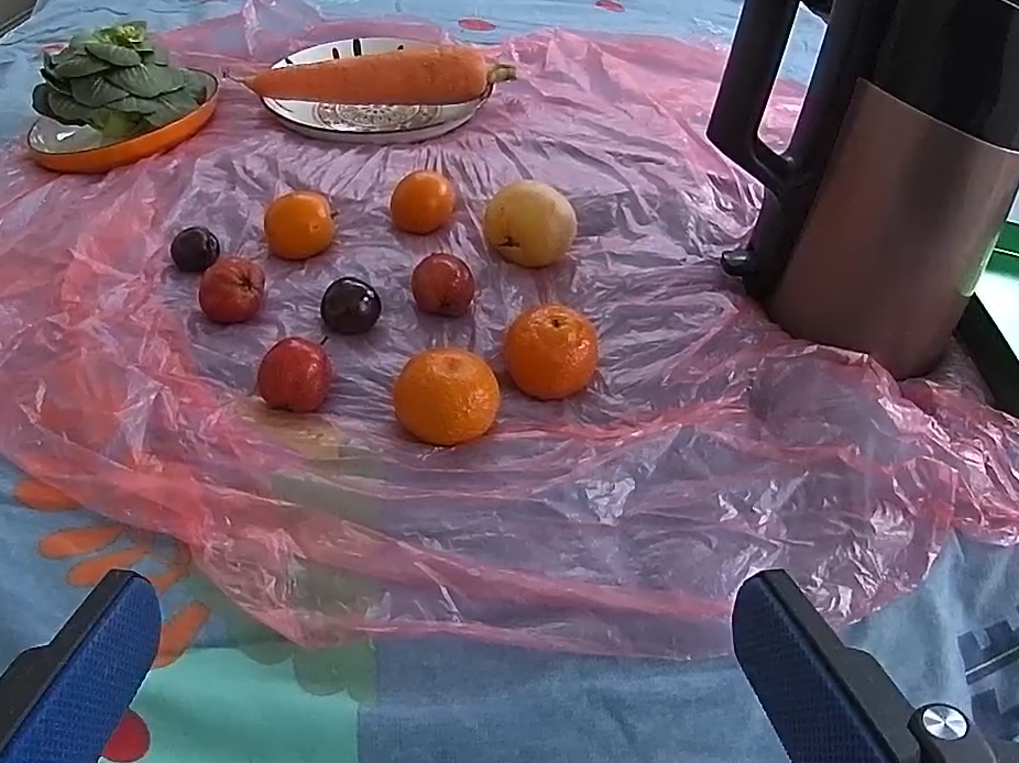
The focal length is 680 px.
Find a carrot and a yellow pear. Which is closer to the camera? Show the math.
Carrot: pixel (428, 72), depth ≈ 48.9 cm
Yellow pear: pixel (526, 221), depth ≈ 36.4 cm
Depths: 36.4 < 48.9
Answer: yellow pear
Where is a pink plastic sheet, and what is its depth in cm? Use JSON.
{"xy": [722, 450], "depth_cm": 28.7}
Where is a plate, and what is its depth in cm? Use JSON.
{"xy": [325, 122], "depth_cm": 48.8}
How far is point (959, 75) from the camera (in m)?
0.221
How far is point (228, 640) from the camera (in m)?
0.223
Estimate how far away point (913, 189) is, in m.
0.267
